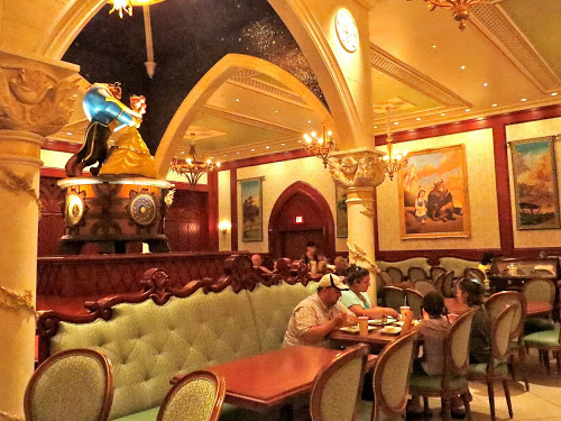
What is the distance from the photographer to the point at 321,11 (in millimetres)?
5640

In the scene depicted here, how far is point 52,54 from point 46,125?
450mm

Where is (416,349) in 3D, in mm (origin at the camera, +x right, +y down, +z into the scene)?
(1056, 1074, 3919)

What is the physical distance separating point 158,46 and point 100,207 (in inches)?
170

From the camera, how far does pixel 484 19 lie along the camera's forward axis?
7044 millimetres

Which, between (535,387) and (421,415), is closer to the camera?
(421,415)

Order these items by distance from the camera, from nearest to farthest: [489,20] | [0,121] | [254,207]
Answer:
[0,121] → [489,20] → [254,207]

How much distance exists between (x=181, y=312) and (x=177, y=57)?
5.60 m

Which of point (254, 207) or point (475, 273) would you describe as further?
point (254, 207)

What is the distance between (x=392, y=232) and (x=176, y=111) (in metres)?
7.43

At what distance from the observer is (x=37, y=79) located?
3022 millimetres

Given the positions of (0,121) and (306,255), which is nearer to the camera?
(0,121)

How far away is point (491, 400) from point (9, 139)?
13.5 feet

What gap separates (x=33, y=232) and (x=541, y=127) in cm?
1130

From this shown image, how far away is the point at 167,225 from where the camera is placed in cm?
1597

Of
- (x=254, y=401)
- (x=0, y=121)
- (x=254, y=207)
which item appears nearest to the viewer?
(x=254, y=401)

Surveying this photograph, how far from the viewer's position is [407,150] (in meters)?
13.3

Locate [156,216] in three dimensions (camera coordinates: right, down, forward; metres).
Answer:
(-1.30, 0.06, 5.29)

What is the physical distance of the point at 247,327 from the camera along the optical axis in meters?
4.34

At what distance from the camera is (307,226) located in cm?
1548

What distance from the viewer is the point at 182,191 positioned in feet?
54.8

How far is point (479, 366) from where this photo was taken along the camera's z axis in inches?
174

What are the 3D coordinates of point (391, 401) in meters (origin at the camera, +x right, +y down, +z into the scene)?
(0.63, 1.09, 2.92)
